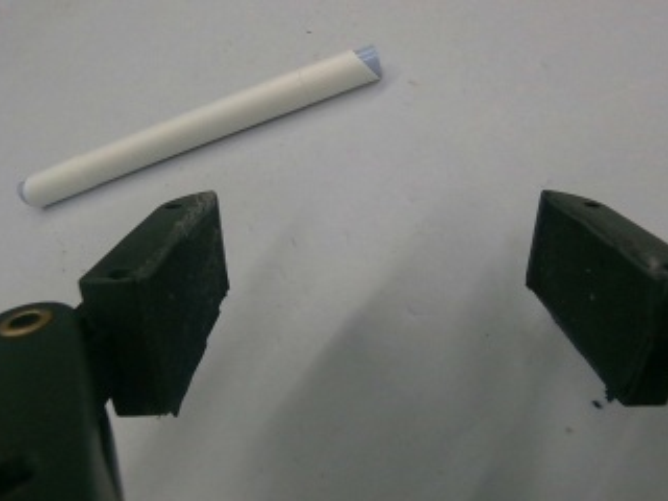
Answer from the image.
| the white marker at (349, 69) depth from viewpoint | 16 centimeters |
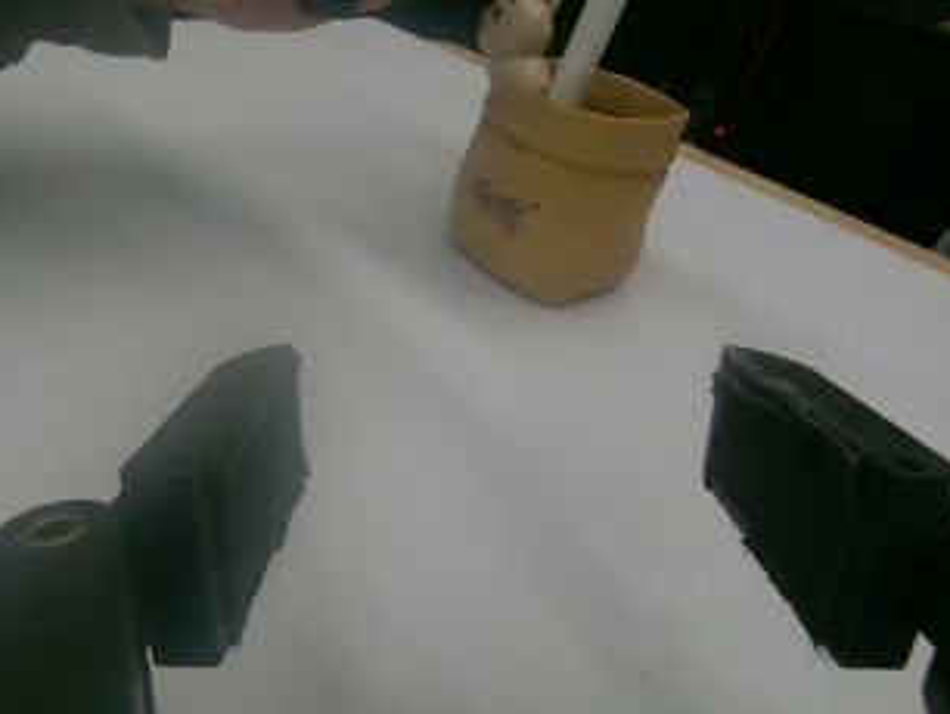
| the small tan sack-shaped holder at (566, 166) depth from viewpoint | 24 centimeters |
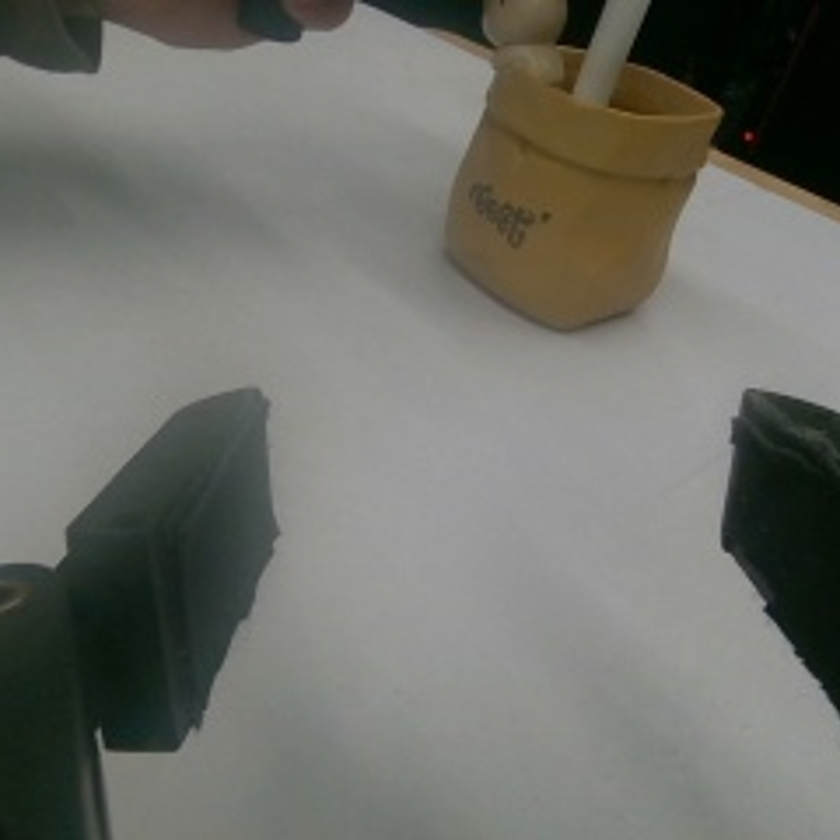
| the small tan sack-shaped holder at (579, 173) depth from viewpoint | 24 centimeters |
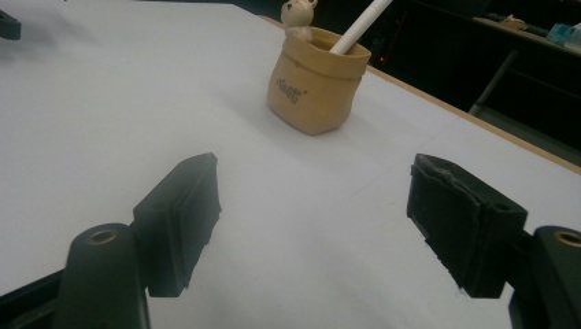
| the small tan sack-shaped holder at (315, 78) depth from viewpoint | 25 centimeters |
